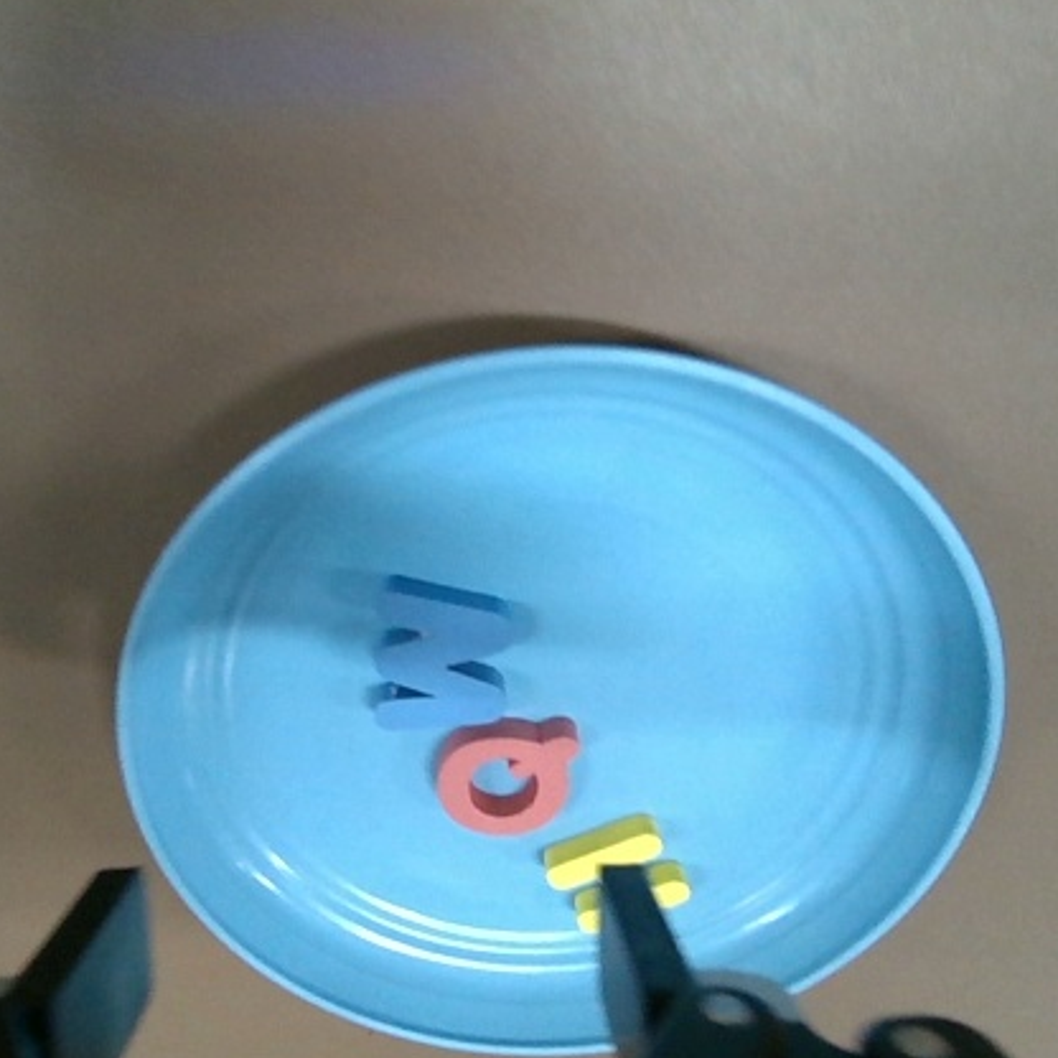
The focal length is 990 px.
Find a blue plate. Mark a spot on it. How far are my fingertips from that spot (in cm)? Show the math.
Where the fingertips would meet: pixel (373, 896), depth ≈ 16.4 cm
Blue plate: pixel (751, 609), depth ≈ 22.6 cm
Forward = object depth − fingertip depth = 22.6 − 16.4 = 6.2 cm
Right of the fingertips ≈ 8.3 cm
Down from the fingertips ≈ -4.3 cm
Straight-line distance = √(forward² + right² + down²) = √(6.2² + 8.3² + (-4.3)²) = 11.2 cm
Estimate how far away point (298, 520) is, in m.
0.209
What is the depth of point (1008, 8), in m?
0.176
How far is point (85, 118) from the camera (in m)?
0.187
